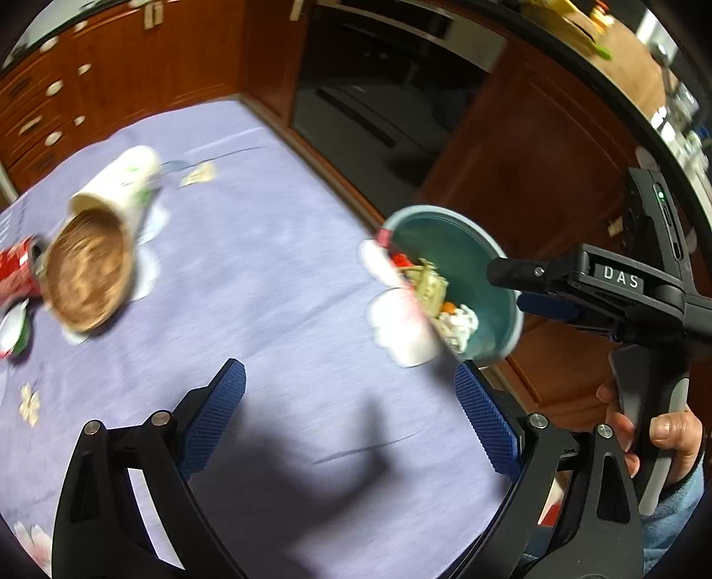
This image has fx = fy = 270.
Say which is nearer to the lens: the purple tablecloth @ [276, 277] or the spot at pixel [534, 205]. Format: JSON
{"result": "purple tablecloth @ [276, 277]"}

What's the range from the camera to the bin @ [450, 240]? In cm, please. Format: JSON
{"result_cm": 41.7}

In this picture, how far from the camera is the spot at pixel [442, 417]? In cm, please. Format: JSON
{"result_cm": 18.8}

